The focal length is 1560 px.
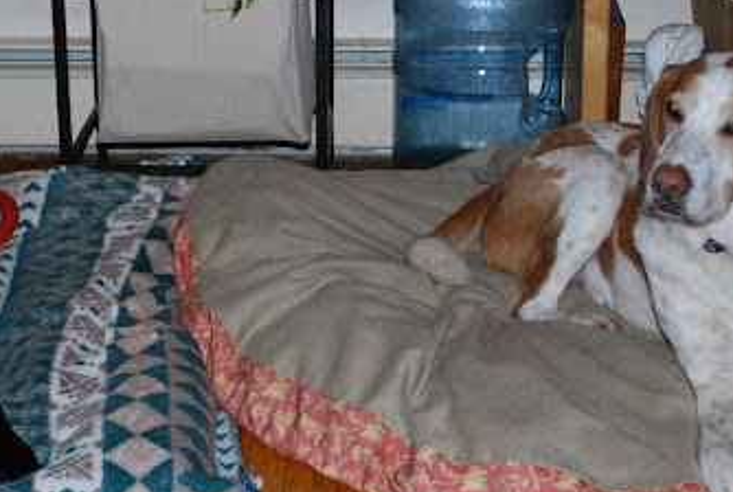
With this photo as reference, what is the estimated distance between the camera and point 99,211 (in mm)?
3408

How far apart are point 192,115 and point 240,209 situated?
0.60 meters

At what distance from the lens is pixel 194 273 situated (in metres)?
3.06

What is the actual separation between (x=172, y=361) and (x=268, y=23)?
1115 millimetres

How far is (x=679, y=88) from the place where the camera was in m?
2.47

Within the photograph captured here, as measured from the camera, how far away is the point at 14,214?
3319 mm

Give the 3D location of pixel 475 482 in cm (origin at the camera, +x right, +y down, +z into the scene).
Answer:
(17, 36, 244)

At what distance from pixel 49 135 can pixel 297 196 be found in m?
1.19

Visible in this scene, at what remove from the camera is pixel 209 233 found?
10.1ft

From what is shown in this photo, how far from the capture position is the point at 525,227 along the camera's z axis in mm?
2995

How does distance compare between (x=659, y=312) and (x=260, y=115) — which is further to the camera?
(x=260, y=115)

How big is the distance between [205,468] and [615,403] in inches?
27.3

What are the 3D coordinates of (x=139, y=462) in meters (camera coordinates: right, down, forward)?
(-0.35, 0.33, 2.40)

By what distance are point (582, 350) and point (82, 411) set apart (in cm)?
88

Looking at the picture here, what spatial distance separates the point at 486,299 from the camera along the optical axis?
299cm

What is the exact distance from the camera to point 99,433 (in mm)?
2483

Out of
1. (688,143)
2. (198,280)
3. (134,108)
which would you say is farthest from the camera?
(134,108)

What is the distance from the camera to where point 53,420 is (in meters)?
2.59

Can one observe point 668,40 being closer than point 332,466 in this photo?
No

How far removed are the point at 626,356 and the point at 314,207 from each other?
0.77m

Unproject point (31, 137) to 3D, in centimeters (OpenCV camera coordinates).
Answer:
(-90, -29, 417)

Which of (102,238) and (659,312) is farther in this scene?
(102,238)

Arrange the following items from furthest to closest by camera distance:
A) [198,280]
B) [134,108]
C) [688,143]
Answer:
[134,108] → [198,280] → [688,143]
